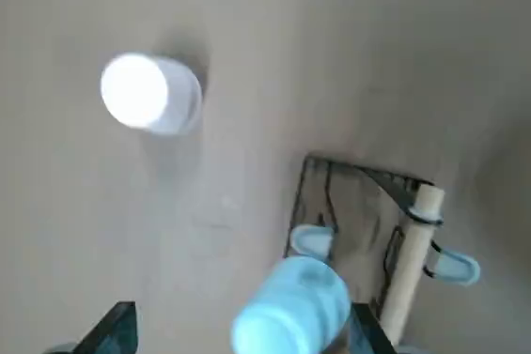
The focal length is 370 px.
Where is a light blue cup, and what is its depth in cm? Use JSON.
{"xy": [297, 312], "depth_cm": 18.5}
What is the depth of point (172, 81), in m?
0.31
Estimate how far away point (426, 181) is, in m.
0.37
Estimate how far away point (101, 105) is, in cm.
37.8
